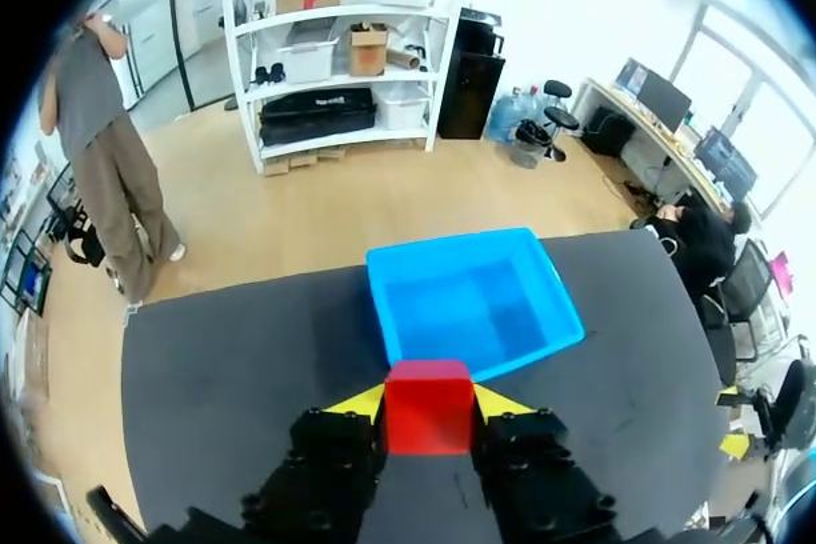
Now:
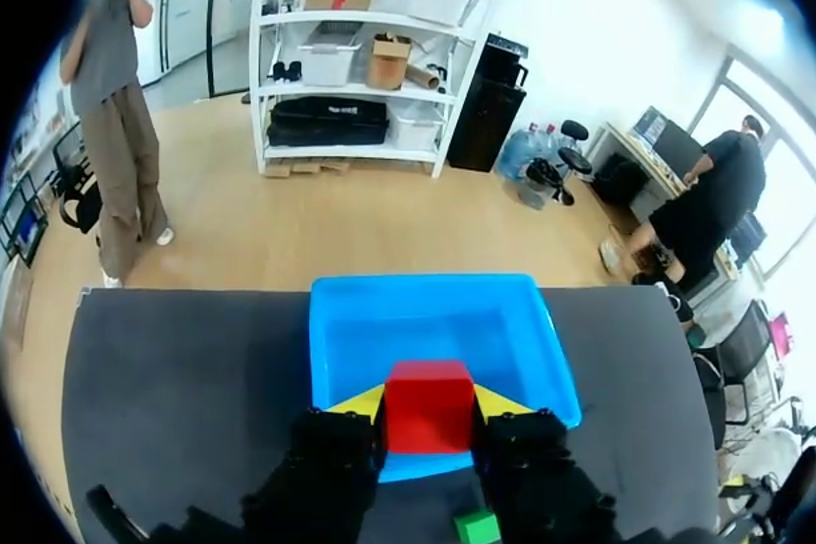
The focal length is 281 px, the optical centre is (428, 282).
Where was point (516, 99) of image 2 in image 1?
[496, 67]
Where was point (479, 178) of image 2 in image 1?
[470, 145]
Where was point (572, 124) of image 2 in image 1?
[554, 83]
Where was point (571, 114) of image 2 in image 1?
[552, 74]
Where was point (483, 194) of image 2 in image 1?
[476, 160]
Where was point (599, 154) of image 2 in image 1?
[584, 109]
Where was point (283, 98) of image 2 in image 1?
[268, 99]
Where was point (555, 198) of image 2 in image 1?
[547, 155]
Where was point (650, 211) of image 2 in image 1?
[640, 158]
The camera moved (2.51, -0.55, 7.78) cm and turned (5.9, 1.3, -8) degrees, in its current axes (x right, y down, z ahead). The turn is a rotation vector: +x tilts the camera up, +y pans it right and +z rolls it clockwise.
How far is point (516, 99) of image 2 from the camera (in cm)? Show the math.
In image 1: (496, 67)
Lens distortion: too large to triangulate
Estimated depth: about 138.9 cm
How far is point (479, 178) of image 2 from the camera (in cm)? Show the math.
In image 1: (470, 145)
Lens distortion: too large to triangulate
Estimated depth: about 183.4 cm
